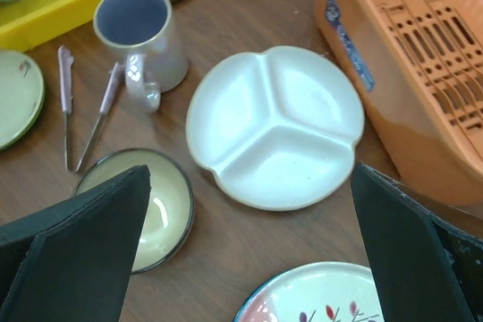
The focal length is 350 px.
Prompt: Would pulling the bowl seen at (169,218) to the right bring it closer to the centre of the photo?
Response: yes

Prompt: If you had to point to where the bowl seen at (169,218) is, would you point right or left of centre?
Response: left

